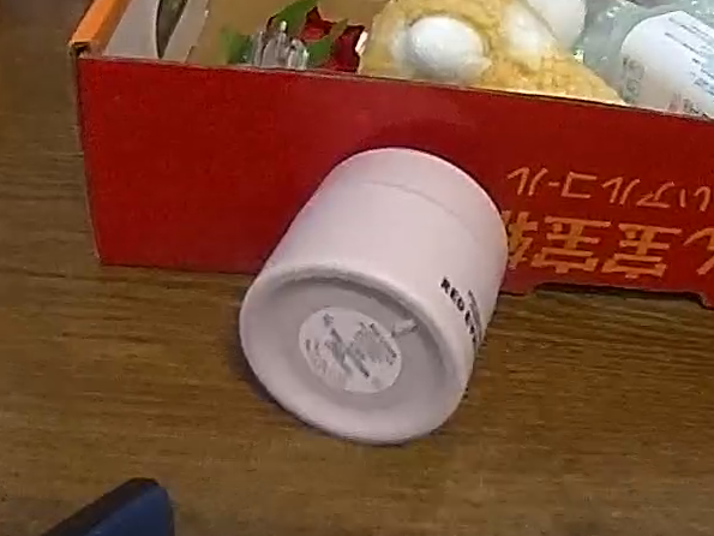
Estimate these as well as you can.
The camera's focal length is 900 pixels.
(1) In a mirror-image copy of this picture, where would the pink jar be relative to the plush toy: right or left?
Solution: Right
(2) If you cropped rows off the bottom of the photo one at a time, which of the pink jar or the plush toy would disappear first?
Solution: The pink jar
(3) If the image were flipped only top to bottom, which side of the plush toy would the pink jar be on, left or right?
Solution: Left
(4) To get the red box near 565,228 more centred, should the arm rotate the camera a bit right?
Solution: Yes
